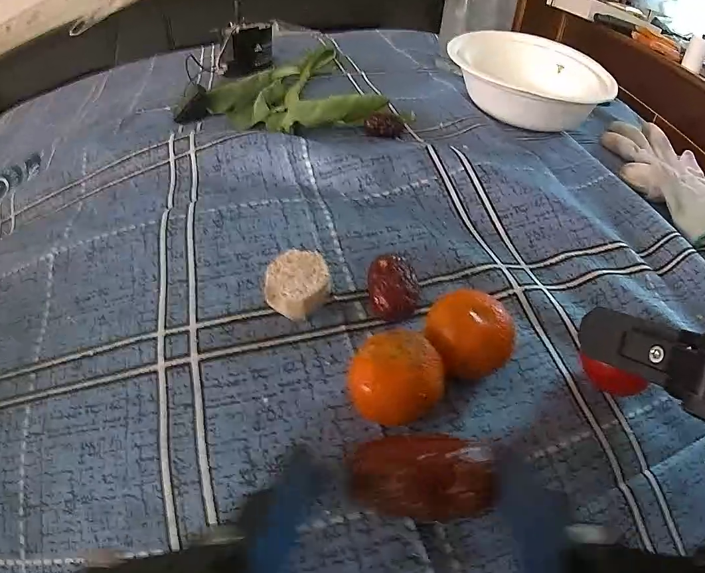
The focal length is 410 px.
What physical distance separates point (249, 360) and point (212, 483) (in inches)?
1.92

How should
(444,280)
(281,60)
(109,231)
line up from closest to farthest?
(444,280)
(109,231)
(281,60)

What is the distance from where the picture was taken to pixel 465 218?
21.1 cm

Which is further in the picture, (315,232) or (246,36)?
(246,36)

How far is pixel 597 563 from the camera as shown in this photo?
0.05 m

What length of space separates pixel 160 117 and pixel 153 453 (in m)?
0.30

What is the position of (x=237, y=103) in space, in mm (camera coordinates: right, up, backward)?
(-98, 154, -309)

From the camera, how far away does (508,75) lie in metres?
0.34

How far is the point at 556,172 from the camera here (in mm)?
259

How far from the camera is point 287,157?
0.23 metres

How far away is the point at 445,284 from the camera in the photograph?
17.7 cm

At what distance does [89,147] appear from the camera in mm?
289

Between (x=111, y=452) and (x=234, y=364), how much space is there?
0.06 metres

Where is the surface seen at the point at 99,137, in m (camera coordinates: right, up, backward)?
(-0.230, 0.142, -0.301)

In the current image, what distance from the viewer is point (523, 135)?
0.965ft

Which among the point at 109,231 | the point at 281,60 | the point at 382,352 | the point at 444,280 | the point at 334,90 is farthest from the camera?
the point at 281,60

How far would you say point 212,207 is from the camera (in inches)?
8.16

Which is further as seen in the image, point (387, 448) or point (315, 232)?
point (315, 232)

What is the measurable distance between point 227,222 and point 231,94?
0.582 feet

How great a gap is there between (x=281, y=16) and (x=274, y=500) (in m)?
1.26

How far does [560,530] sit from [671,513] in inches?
3.45

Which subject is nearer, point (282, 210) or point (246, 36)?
point (282, 210)

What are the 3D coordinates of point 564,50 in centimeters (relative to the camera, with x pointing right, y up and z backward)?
(19.5, 24.3, -31.6)
